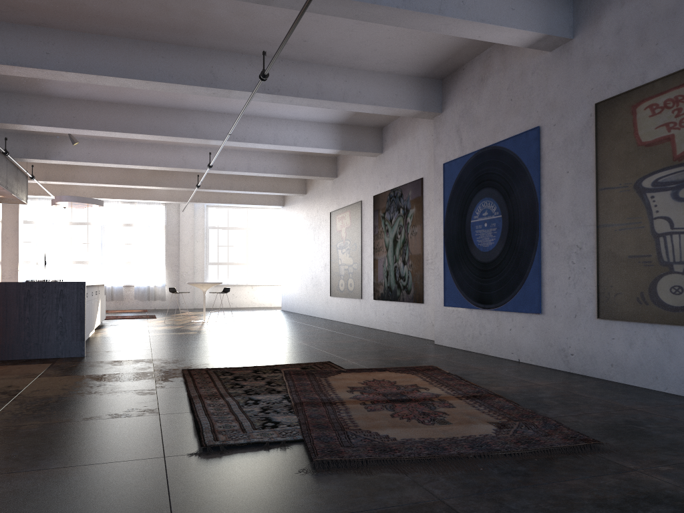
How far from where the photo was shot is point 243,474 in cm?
292

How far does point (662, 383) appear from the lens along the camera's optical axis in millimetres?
5074

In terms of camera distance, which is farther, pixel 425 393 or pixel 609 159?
pixel 609 159

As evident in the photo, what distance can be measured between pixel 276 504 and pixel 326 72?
6.81 metres

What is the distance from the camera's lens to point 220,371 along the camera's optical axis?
20.2 feet

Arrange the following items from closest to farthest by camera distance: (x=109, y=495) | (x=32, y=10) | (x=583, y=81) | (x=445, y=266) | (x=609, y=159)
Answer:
(x=109, y=495)
(x=609, y=159)
(x=583, y=81)
(x=32, y=10)
(x=445, y=266)

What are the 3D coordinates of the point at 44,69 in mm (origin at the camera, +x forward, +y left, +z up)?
(6995, 3819, 2361)

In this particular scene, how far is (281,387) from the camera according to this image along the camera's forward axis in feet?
17.2

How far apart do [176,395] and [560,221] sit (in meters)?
4.21

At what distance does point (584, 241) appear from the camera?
5.98 meters

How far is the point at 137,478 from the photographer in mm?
2868

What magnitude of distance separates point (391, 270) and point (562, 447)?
7.90 m

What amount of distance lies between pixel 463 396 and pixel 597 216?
7.82ft

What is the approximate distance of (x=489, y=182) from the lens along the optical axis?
759 cm

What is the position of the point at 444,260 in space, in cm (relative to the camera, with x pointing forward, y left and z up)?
(873, -114, 13)

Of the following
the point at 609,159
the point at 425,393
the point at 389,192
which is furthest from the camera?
the point at 389,192

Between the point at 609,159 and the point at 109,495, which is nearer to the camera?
the point at 109,495

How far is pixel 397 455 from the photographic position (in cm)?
317

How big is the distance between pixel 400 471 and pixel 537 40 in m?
4.95

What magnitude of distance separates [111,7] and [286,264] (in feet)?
43.0

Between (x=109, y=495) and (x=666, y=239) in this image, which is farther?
(x=666, y=239)

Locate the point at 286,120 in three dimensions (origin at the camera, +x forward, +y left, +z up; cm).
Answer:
(1096, 149, 276)

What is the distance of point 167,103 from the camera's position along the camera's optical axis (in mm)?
9966
